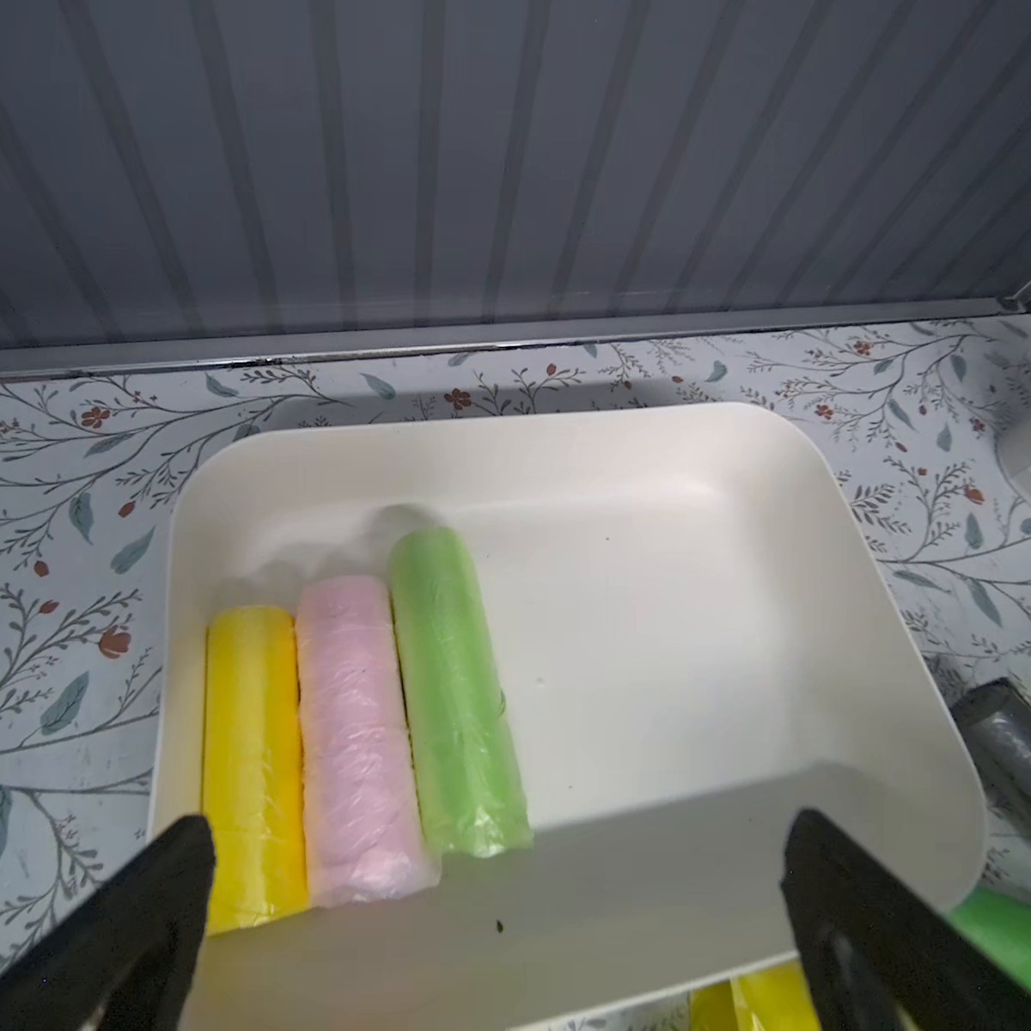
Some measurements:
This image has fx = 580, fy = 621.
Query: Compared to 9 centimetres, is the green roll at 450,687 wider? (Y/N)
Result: N
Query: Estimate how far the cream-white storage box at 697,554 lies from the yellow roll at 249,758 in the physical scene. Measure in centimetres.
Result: They're about 28.9 centimetres apart.
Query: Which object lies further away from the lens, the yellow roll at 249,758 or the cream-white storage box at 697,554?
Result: The cream-white storage box sits farther back.
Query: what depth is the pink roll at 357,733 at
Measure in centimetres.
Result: It's roughly 26.4 centimetres from the lens.
